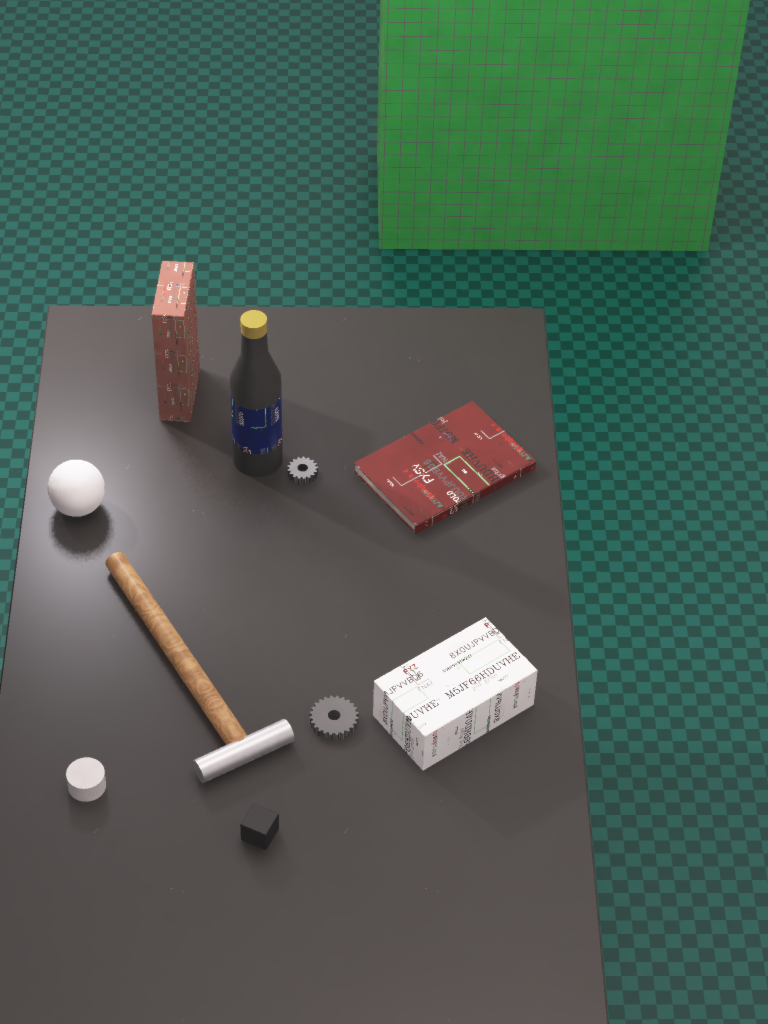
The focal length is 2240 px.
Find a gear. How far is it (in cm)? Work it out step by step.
Location: (337, 725)
Endpoints: (310, 718), (357, 718)
Apparent span = 357 - 310 = 47 px
Actual span ~ 5.1 cm
Depth = focal length * actual span / apparent span = 2240 * 5.1 / 47 = 243.1 cm
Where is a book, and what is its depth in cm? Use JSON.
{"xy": [444, 466], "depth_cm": 269.2}
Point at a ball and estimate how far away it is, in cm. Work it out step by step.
Location: (76, 488)
Endpoints: (48, 488), (104, 488)
Apparent span = 104 - 48 = 56 px
Actual span ~ 6.5 cm
Depth = focal length * actual span / apparent span = 2240 * 6.5 / 56 = 260.0 cm
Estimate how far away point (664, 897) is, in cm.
311.5
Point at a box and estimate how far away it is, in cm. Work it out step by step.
Location: (176, 341)
Endpoints: (171, 261), (180, 421)
Apparent span = sqrt((180 - 171)**2 + (421 - 261)**2) = 160 px
Actual span ~ 20.0 cm
Depth = focal length * actual span / apparent span = 2240 * 20.0 / 160 = 280.0 cm
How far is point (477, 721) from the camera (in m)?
2.415
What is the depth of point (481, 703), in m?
2.395
